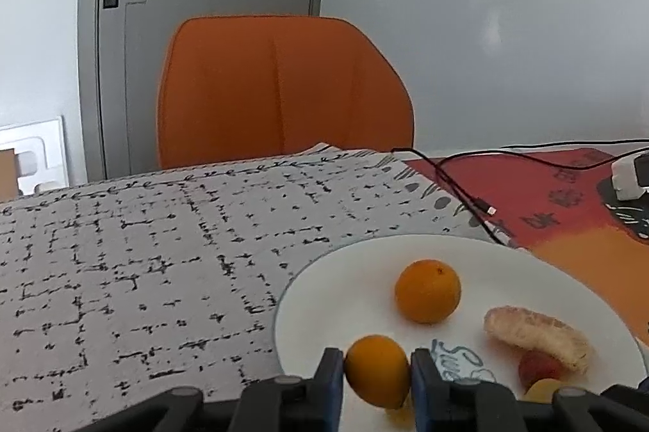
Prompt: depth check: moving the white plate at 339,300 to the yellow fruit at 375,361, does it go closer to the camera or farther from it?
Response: closer

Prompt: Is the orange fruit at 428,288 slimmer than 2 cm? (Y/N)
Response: N

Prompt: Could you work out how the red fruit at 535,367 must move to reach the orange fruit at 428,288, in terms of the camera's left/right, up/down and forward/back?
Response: 5.7 cm to the left / 4.1 cm up / 3.8 cm forward

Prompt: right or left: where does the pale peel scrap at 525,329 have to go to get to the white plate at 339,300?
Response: left

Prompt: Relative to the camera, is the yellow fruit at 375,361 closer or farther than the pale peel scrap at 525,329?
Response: closer

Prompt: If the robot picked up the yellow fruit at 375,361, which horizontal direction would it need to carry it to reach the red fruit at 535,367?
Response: right

